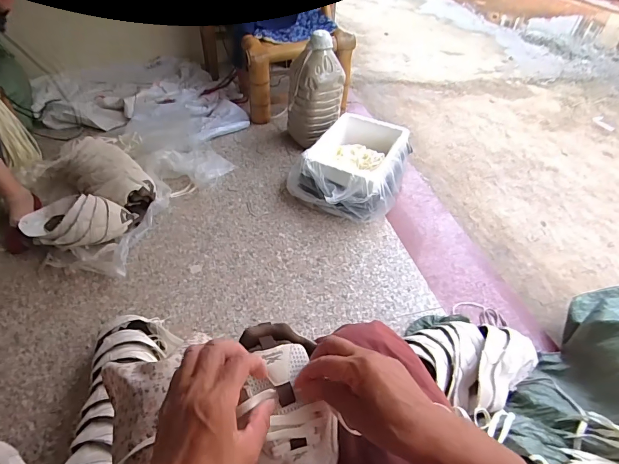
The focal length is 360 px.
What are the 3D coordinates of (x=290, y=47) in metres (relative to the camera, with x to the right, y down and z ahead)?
(-0.080, -0.738, 1.431)

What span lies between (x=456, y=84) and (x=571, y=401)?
6.245 ft

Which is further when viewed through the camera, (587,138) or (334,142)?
(587,138)

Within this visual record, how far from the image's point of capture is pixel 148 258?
1.020 m

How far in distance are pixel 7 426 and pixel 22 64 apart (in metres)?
1.667

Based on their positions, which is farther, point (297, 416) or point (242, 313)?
point (242, 313)

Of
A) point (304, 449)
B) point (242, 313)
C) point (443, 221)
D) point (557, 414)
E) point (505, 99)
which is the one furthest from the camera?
point (505, 99)

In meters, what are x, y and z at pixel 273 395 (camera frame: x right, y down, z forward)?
(-0.035, 0.158, 0.343)

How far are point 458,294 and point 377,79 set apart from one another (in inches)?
58.12

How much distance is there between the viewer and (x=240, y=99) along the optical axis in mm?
1718

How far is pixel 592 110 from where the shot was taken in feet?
6.966

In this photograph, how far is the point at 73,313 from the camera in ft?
2.897

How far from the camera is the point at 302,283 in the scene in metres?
0.992

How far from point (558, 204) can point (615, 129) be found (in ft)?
3.337

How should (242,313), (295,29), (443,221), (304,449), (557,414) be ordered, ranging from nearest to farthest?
(304,449) → (557,414) → (242,313) → (443,221) → (295,29)

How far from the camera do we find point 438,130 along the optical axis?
1.705 m

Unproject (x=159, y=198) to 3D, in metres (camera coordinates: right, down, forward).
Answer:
(-0.504, -0.110, 1.161)

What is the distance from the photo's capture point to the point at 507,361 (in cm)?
72.6

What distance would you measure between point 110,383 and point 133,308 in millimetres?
522

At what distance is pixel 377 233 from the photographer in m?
1.146

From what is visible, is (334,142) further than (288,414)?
Yes

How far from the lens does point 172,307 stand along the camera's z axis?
3.005 feet

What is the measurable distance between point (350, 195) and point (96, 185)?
804mm
